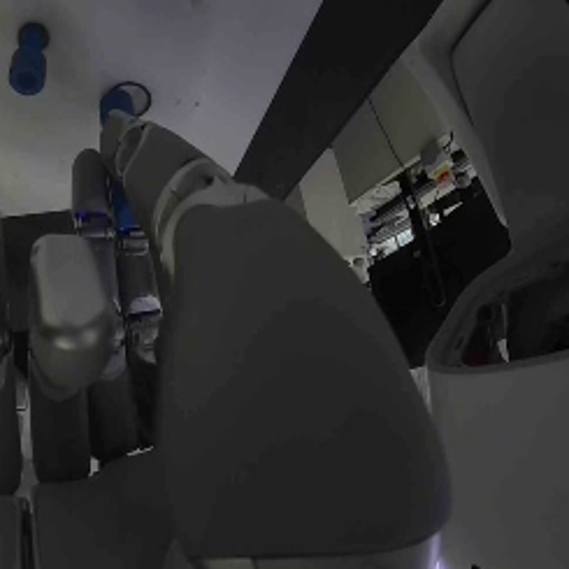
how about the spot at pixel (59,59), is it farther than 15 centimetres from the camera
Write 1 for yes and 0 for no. 0
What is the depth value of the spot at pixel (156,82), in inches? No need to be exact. 5 inches
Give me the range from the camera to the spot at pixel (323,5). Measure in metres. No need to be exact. 0.13 metres
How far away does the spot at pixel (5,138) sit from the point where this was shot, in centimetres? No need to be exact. 10 centimetres
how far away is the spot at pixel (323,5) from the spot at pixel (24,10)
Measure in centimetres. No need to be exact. 13 centimetres
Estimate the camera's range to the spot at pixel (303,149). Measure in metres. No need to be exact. 0.24 metres
